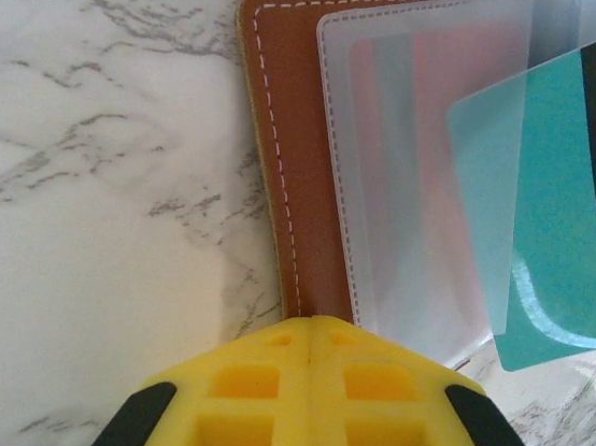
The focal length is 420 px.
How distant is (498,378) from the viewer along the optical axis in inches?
5.93

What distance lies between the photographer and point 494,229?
11.0 cm

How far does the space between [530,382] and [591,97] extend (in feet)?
0.39

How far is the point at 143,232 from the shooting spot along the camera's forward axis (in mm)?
71

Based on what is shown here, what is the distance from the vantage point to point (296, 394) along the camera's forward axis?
63 mm

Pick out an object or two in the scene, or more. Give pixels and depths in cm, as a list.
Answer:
- card holder (286, 114): 7.7 cm

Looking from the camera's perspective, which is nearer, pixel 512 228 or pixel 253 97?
pixel 253 97

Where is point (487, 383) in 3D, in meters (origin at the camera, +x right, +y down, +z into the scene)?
(0.066, 0.056, 0.147)

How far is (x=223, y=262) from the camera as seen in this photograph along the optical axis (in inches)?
3.19

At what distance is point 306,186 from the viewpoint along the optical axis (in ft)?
0.27

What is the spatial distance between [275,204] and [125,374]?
0.135 ft

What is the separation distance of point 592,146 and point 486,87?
0.03 m

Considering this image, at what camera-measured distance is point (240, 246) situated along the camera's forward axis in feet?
0.27

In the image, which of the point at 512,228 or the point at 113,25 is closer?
the point at 113,25

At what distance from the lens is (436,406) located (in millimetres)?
59

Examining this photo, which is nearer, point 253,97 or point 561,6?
point 253,97

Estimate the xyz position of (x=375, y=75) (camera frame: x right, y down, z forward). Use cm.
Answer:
(1.6, -3.0, 8.5)

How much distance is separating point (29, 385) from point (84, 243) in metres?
0.03
